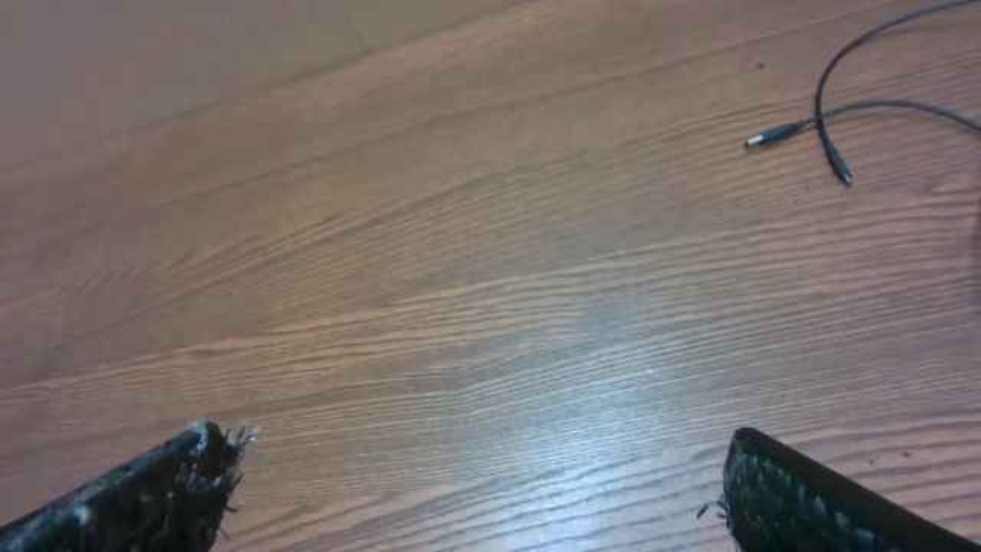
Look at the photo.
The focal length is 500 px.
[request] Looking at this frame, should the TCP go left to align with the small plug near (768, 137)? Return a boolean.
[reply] False
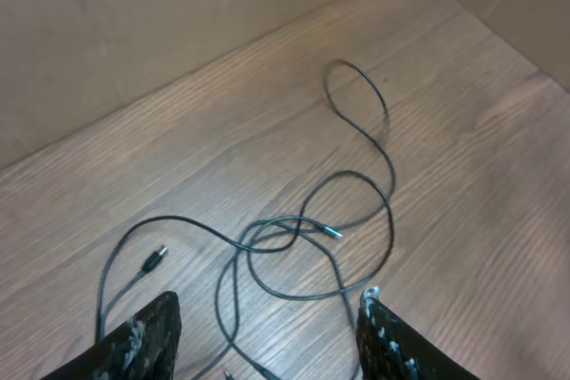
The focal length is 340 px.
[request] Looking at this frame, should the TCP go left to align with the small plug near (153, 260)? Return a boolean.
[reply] True
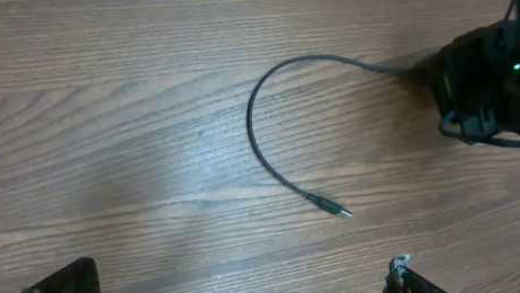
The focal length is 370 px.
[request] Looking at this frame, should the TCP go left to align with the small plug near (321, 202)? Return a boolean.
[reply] False
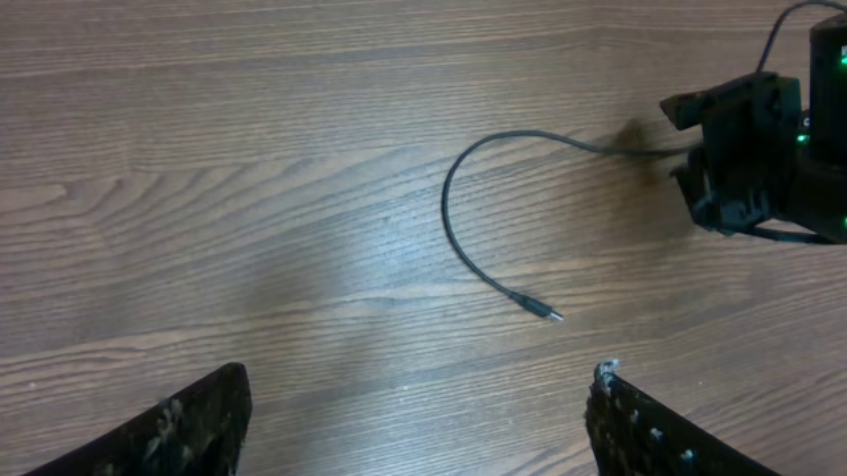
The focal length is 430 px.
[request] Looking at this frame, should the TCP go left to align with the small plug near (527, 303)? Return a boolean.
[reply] False
